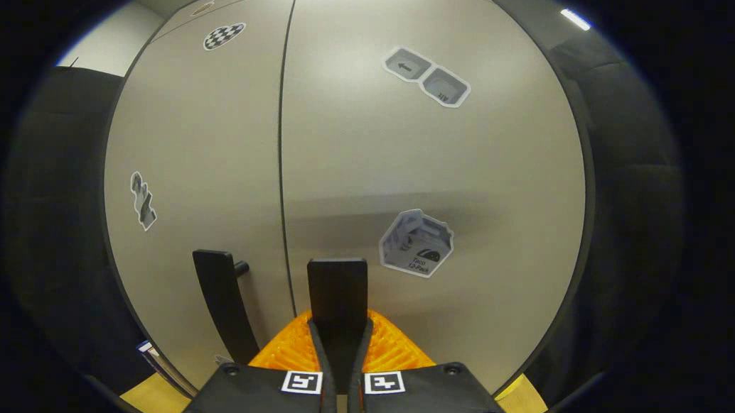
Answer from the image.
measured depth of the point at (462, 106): 0.14 meters.
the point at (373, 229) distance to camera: 0.14 meters.
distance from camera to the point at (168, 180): 0.13 meters.
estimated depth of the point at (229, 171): 0.14 meters.
